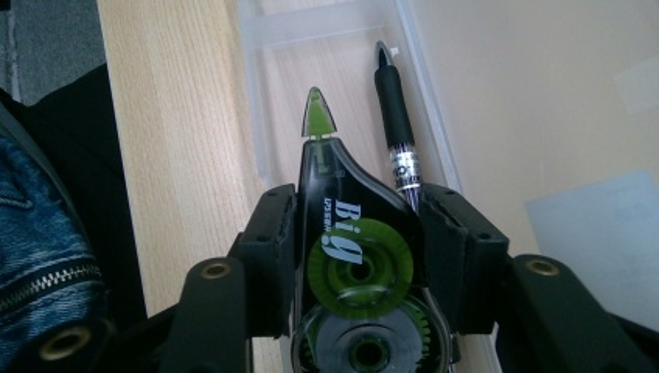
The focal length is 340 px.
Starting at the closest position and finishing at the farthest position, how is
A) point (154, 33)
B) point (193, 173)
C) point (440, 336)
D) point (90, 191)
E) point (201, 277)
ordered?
point (201, 277) < point (440, 336) < point (193, 173) < point (154, 33) < point (90, 191)

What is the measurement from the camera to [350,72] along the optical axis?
0.165 meters

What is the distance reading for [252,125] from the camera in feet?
0.524

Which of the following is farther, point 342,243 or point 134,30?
point 134,30

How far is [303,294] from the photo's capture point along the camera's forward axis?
8.9 centimetres

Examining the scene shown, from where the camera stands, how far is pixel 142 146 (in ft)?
0.520

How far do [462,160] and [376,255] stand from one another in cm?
8.5

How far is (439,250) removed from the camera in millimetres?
84

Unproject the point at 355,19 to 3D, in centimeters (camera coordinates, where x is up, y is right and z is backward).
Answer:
(8.6, 1.3, -17.3)

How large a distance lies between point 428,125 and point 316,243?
0.312ft

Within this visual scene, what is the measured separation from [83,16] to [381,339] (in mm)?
1275

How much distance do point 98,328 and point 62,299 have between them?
5.11 inches

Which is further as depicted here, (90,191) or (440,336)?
(90,191)

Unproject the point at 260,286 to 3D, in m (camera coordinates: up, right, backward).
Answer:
(-0.021, -0.015, -0.072)

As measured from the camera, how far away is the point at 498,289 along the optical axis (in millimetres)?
72

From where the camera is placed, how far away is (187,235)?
0.483ft

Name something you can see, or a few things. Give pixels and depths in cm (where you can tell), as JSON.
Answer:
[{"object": "correction tape dispenser", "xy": [353, 257], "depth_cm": 8.8}, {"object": "pen", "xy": [397, 123], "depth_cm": 14.6}, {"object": "clear tray", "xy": [260, 117]}]

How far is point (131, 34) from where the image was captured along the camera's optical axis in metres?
0.175
